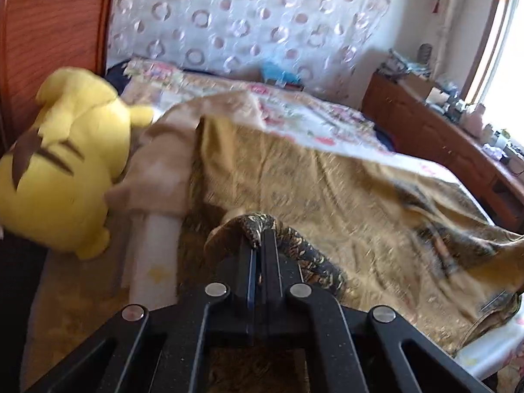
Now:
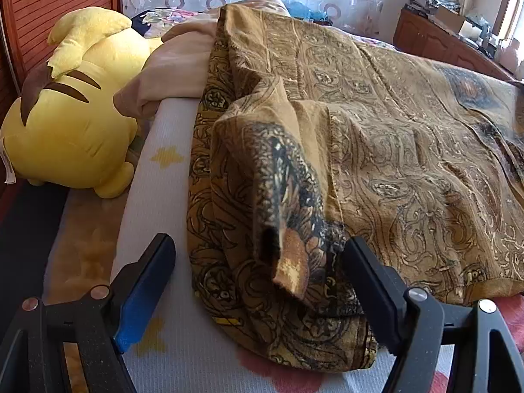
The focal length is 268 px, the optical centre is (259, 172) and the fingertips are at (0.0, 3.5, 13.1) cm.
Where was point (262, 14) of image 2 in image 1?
[236, 128]
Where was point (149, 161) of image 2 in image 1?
[145, 276]
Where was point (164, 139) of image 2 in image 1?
[155, 257]
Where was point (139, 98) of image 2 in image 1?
[129, 205]
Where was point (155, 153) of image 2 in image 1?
[148, 270]
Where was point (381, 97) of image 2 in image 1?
[328, 213]
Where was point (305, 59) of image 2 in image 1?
[267, 179]
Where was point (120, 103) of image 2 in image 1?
[111, 202]
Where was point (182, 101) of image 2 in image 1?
[166, 220]
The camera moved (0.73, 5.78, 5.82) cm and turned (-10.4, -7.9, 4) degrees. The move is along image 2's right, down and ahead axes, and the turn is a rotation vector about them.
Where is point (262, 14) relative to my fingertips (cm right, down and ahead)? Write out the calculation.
Match in image 1: (236, 128)
Lens distortion: too large to triangulate
Depth ≈ 25.3 cm
Right of the camera ≈ 0.4 cm
Down from the camera ≈ -17.0 cm
From the fingertips = (right, down, depth) − fingertips = (0.4, -17.0, 25.3) − (0.0, 3.5, 13.1) = (0.4, -20.5, 12.2) cm
Between the fingers? no
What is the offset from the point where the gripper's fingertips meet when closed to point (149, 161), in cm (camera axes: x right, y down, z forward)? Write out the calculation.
Match in image 1: (145, 276)
Lens distortion: too large to triangulate
Depth ≈ 14.6 cm
Right of the camera ≈ -6.4 cm
Down from the camera ≈ -0.6 cm
From the fingertips = (right, down, depth) − fingertips = (-6.4, -0.6, 14.6) − (0.0, 3.5, 13.1) = (-6.4, -4.1, 1.5) cm
Between the fingers? no
